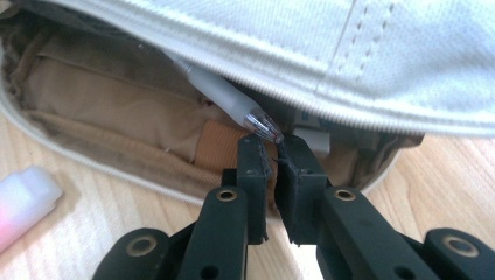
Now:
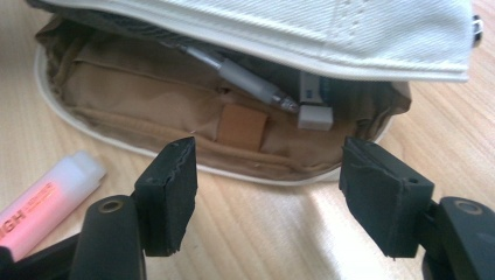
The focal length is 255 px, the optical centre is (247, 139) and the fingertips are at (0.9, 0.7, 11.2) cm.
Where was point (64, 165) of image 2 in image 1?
[11, 183]
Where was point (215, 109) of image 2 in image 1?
[195, 124]
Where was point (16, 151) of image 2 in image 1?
out of view
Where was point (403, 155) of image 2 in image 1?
[408, 194]
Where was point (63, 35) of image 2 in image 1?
[25, 25]
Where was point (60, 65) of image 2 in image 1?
[20, 60]
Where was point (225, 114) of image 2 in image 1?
[206, 132]
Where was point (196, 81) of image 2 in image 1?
[177, 89]
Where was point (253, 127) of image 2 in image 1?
[236, 150]
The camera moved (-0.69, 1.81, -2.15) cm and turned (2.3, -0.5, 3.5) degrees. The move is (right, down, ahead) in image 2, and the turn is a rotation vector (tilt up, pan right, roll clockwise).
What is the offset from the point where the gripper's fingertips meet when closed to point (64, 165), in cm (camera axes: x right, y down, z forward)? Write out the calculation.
In image 1: (11, 183)
Lens distortion: small
Without the rotation = (11, 183) rotated by (-2.3, 0.5, -3.5) degrees = (16, 208)
Disparity in x = 16 - 64 = -48 px
Pixels from centre = 16 - 247 = -231 px
Depth = (focal length * move right - pixels from centre * move ahead) / disparity = (255 * (-0.69) - (-231) * (-2.15)) / (-48) = (-175.95 - 496.65) / (-48) = -672.6 / (-48) = 14.0 cm
Right of the camera = (x - centre x) * depth / focal length = (64 - 247) * 14.0 / 255 = -10.0 cm
Down from the camera = (y - centre y) * depth / focal length = (165 - 139) * 14.0 / 255 = 1.4 cm
Offset = (right, down, depth) - fingertips = (-10.0, 1.4, 14.0) - (0.9, 0.7, 11.2) = (-10.9, 0.7, 2.8) cm
Would the fingertips close on that exact spot? no
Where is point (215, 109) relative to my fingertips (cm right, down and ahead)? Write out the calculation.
In image 1: (195, 124)
Lens distortion: small
Without the rotation = (195, 124) rotated by (-2.3, 0.5, -3.5) degrees = (197, 137)
Disparity in y = 137 - 109 = 28 px
Pixels from centre = 137 - 139 = -2 px
Depth = (focal length * move down - pixels from centre * move ahead) / disparity = (255 * 1.81 - (-2) * (-2.15)) / 28 = (461.55 - 4.3) / 28 = 457.25 / 28 = 16.3 cm
Right of the camera = (x - centre x) * depth / focal length = (215 - 247) * 16.3 / 255 = -2.0 cm
Down from the camera = (y - centre y) * depth / focal length = (109 - 139) * 16.3 / 255 = -1.9 cm
Offset = (right, down, depth) - fingertips = (-2.0, -1.9, 16.3) - (0.9, 0.7, 11.2) = (-2.9, -2.6, 5.1) cm
Would the fingertips close on that exact spot? no
